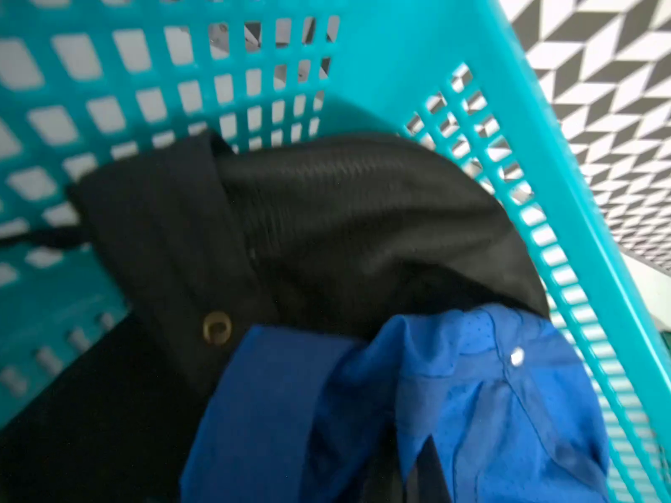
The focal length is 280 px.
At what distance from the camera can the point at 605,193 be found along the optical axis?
30.6 centimetres

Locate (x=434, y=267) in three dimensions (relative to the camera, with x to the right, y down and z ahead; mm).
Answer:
(49, 7, 132)

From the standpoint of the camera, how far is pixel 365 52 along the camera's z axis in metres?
0.13

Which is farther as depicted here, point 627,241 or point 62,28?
point 627,241

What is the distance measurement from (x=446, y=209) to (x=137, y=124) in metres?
0.12

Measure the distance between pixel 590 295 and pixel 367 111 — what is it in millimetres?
147

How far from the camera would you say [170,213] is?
9.6 cm

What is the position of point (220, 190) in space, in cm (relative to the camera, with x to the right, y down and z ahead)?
(-3.7, -1.8, 10.1)

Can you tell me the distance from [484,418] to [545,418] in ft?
0.16

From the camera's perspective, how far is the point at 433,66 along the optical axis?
126 mm

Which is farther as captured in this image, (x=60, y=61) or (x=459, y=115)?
(x=459, y=115)

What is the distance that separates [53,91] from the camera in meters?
0.09

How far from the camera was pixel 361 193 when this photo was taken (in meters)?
0.12

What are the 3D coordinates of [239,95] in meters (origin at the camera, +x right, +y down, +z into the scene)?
(-0.037, -0.058, 0.123)

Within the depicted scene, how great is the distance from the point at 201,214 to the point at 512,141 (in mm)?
128

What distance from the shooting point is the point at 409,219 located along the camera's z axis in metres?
0.13

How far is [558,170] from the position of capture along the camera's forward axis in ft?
0.36

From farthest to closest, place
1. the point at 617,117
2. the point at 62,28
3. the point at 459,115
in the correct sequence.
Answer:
1. the point at 617,117
2. the point at 459,115
3. the point at 62,28

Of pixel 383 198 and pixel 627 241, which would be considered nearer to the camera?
pixel 383 198

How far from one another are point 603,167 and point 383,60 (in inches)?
11.82

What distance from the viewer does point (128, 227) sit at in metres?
0.09

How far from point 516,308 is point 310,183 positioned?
127 millimetres

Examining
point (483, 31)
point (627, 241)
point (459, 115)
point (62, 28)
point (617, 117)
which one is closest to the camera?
point (62, 28)
